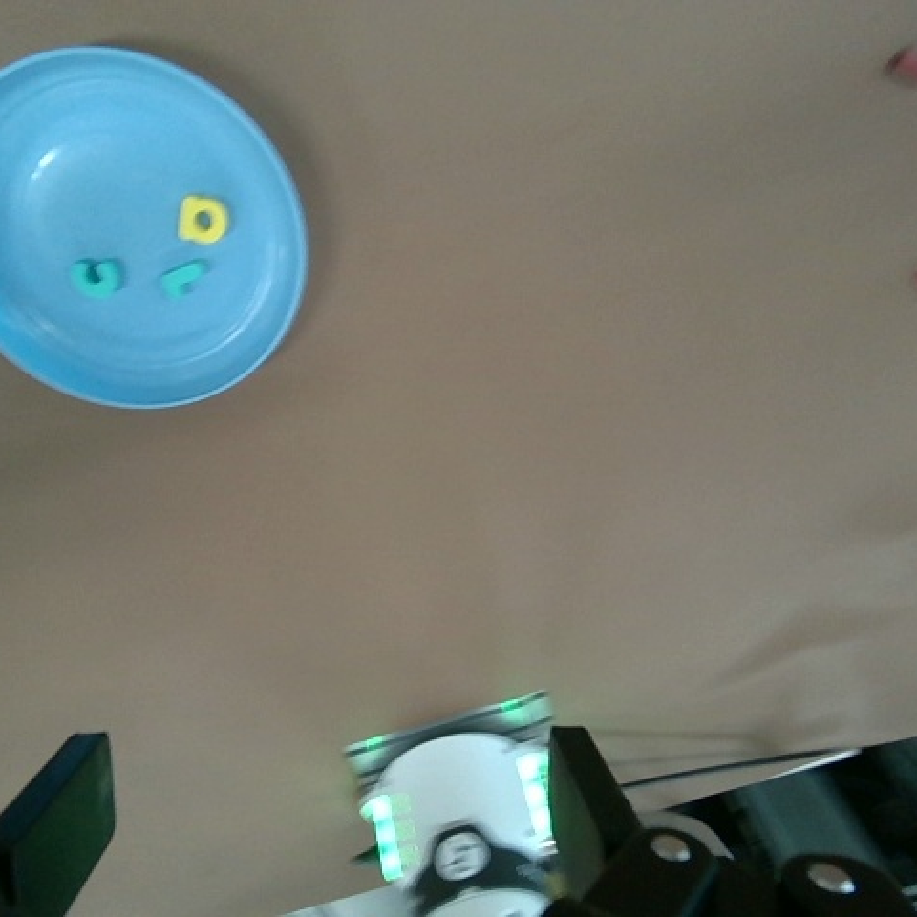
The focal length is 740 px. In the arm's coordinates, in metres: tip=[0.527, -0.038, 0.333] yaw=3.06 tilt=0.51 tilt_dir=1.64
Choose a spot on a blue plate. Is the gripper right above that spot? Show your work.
Blue plate: pixel (119, 237)
Where the gripper would land: (312, 258)
Error right in the picture ≈ -0.110 m
Error up in the picture ≈ 0.020 m
Picture right, in the arm's axes = (cos(yaw), sin(yaw)) = (cos(3.06), sin(3.06)) = (-0.997, 0.082)
Picture up, in the arm's axes = (-sin(yaw), cos(yaw)) = (-0.082, -0.997)
Move = error right · picture right + error up · picture up = -0.110 · (-0.997, 0.082) + 0.020 · (-0.082, -0.997) = (0.108, -0.029) m
Goal = tip + move = (0.527, -0.038) + (0.108, -0.029) = (0.635, -0.067) m
Length of the move = √(0.108² + (-0.029)²) = 0.112 m
Lined up (within 0.02 m)? 0.112 ≥ 0.02, so no
